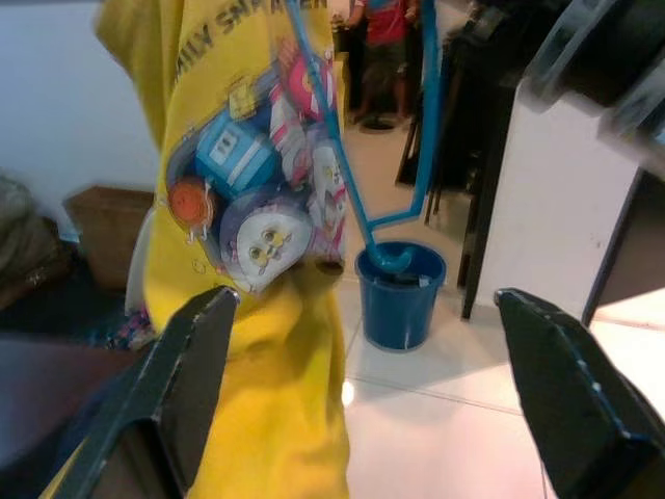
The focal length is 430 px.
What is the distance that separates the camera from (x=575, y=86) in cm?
17.5

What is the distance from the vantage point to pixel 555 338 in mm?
84

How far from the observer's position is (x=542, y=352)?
88 mm

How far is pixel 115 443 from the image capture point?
0.201 ft

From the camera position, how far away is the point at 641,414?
6.7 cm

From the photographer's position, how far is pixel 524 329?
3.78 inches

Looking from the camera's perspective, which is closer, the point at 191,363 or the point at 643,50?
the point at 191,363

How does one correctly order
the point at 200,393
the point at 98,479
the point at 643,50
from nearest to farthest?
the point at 98,479
the point at 200,393
the point at 643,50

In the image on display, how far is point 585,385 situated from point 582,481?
16mm

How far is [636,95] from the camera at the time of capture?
16.5 centimetres

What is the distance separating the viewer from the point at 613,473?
0.220 feet

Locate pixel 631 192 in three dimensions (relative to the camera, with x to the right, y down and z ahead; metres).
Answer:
(0.674, -0.128, 0.965)

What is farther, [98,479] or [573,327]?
[573,327]

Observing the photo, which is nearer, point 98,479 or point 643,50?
point 98,479

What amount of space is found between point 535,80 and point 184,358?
0.18 m

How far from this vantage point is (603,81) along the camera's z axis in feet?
0.55

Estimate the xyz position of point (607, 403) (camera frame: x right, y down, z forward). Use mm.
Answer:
(44, 25, 69)

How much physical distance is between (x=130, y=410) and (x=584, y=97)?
19.7 centimetres

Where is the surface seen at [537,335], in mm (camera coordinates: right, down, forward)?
(43, 19, 91)

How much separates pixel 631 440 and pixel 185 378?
72 mm

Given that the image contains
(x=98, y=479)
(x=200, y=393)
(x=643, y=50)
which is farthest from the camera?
(x=643, y=50)
